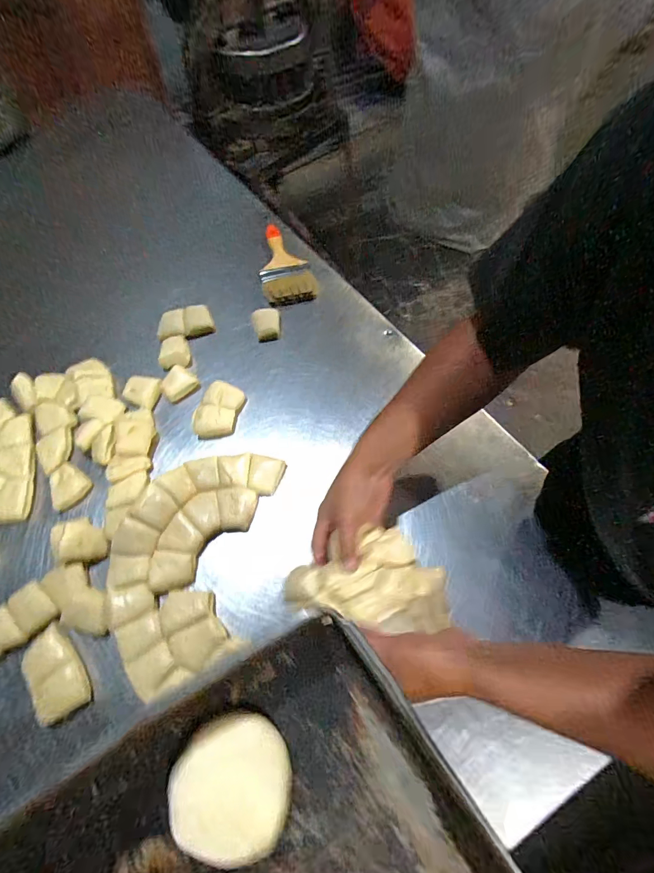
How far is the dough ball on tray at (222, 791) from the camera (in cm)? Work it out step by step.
Opposite edges: (231, 713), (231, 870)
Physical span across the view: about 9.5 cm
Span in the image = 870 - 713 = 157 px
Focal length: about 400 px
Depth = focal length * physical span / span in the image = 400 * 9.5 / 157 = 24.2 cm
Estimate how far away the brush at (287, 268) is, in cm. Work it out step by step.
Opposite edges: (271, 223), (291, 304)
Physical span across the view: about 15.9 cm
Span in the image = sqrt((291 - 271)^2 + (304 - 223)^2) = 83 px
Depth = focal length * physical span / span in the image = 400 * 15.9 / 83 = 76.6 cm
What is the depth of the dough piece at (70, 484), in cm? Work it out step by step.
Opposite edges: (52, 507), (89, 478)
Physical span across the view: about 6.7 cm
Span in the image = sqrt((89 - 52)^2 + (507 - 478)^2) = 47 px
Depth = focal length * physical span / span in the image = 400 * 6.7 / 47 = 57.0 cm
